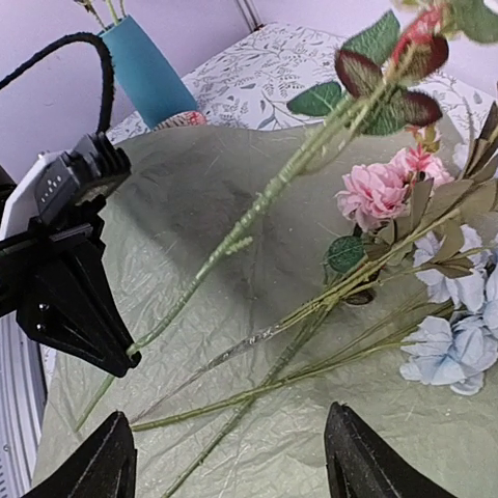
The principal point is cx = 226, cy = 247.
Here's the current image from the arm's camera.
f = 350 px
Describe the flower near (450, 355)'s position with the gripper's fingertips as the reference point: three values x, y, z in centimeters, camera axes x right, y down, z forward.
(15.9, 2.5, 11.7)

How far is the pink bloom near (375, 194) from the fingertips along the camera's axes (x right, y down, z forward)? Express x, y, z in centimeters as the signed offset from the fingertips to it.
(12.4, -9.7, 18.6)

